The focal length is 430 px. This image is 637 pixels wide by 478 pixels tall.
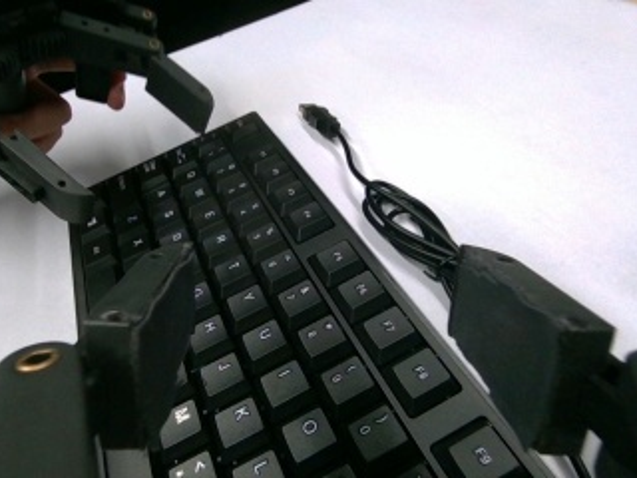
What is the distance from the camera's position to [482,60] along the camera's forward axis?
30.5cm

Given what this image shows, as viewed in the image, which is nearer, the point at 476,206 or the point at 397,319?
the point at 397,319

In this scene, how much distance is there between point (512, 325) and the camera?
0.264 feet

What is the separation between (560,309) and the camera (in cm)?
7.4

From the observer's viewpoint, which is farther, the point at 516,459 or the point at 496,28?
the point at 496,28

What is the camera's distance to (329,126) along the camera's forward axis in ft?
0.864

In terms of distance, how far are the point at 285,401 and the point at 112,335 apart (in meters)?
0.091

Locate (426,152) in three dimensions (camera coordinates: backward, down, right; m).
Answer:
(-0.250, -0.049, 0.060)

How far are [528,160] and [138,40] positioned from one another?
21.1 centimetres

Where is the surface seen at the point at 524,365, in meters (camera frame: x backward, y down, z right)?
(-0.077, 0.022, 0.035)

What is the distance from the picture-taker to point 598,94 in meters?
0.261

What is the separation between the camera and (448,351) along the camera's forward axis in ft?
0.488

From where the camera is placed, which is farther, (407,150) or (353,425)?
(407,150)

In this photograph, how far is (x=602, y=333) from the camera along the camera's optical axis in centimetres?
6.8

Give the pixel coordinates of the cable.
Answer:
[401, 214]

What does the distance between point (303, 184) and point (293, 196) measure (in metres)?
0.013

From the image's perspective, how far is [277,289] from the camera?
177mm

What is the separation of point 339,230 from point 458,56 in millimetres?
193
